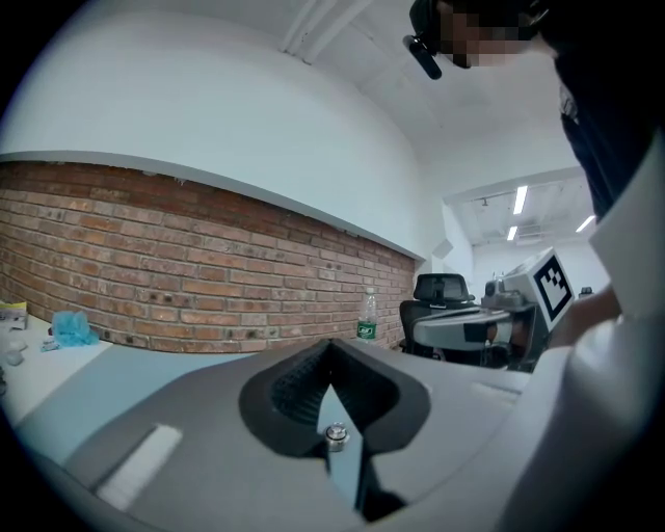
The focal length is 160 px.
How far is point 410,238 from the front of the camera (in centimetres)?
119.4

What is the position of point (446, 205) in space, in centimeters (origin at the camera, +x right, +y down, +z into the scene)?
(130.4, -68.4, 145.7)

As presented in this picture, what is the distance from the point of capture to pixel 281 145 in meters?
0.57

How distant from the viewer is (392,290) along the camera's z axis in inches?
47.54

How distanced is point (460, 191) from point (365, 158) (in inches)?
44.13

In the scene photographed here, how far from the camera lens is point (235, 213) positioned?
0.57m

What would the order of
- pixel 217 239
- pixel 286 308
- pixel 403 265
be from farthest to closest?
pixel 403 265 > pixel 286 308 > pixel 217 239

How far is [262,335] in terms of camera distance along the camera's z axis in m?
0.61

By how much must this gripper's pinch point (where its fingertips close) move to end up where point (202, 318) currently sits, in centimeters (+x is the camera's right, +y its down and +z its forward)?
(-47.5, 13.8, 36.4)

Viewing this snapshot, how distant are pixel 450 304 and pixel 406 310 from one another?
0.27 meters

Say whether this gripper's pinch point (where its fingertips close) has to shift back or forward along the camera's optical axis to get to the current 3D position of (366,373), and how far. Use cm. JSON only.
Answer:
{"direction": "back", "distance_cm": 3.8}

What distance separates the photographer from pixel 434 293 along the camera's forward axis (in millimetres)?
787

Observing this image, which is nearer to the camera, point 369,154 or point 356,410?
point 356,410

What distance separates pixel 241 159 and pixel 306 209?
12.91 inches

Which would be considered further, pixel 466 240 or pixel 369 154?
pixel 466 240

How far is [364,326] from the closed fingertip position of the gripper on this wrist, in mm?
609

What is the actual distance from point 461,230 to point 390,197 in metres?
3.56

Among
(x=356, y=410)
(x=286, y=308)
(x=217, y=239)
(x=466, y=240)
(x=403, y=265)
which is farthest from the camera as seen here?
(x=466, y=240)

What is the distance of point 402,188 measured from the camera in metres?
1.21

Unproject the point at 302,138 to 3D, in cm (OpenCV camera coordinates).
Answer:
(-12.7, -62.2, 63.8)

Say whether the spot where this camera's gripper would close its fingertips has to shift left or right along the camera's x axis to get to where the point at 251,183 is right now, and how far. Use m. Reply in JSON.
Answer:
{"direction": "left", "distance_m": 0.285}

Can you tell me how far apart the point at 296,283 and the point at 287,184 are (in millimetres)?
432

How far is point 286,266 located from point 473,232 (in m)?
5.28

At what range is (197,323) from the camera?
462mm

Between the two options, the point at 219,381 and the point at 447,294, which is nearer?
the point at 219,381

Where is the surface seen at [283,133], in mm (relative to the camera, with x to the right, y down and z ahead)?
(-208, -605, 576)

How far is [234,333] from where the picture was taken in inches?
21.29
